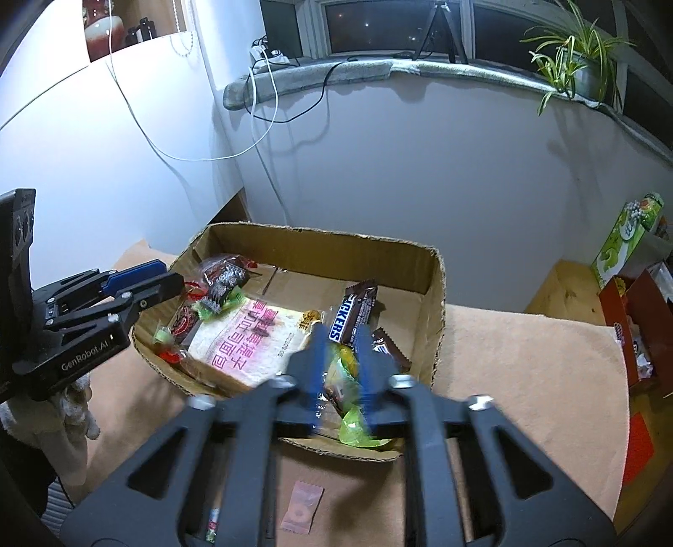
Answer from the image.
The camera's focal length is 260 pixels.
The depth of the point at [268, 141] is 60.2 centimetres.
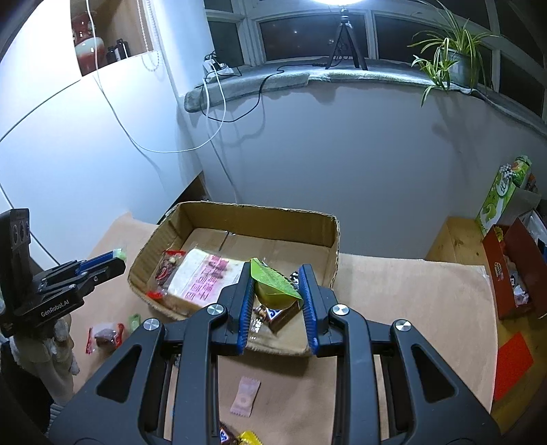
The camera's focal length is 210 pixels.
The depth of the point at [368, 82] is 41.3 centimetres.
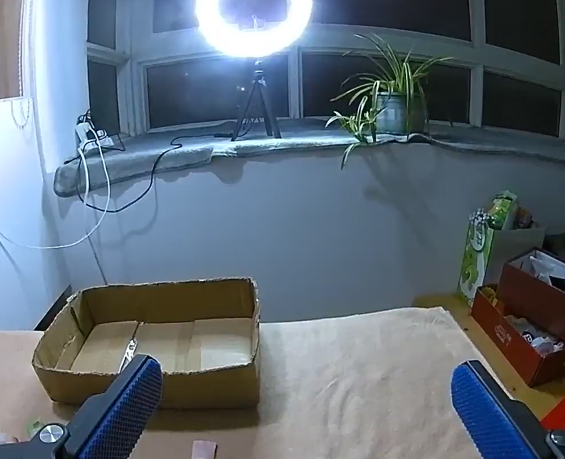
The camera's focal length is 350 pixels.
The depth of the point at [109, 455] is 6.7 centimetres.
